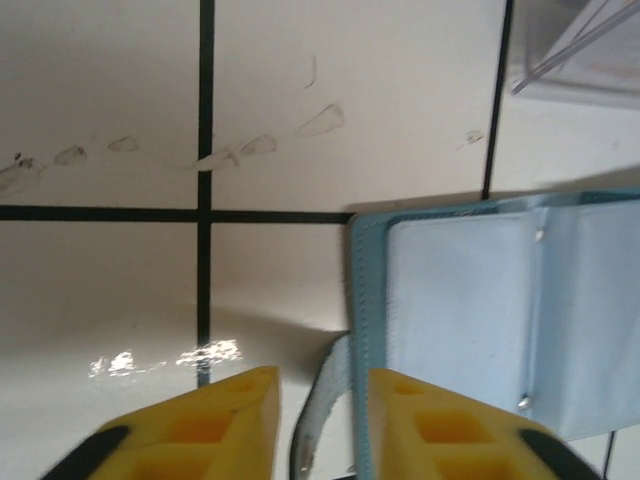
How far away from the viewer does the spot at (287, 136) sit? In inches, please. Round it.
The spot at (287, 136) sits about 5 inches away.

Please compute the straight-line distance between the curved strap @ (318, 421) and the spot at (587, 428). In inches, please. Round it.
My estimate is 5 inches.

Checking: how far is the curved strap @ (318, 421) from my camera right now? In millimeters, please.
Close to 137 millimeters.

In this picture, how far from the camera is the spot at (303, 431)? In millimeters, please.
Estimated at 135 millimeters.

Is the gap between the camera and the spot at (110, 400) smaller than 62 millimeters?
nope

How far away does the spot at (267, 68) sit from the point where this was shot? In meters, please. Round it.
It's 0.11 meters away.

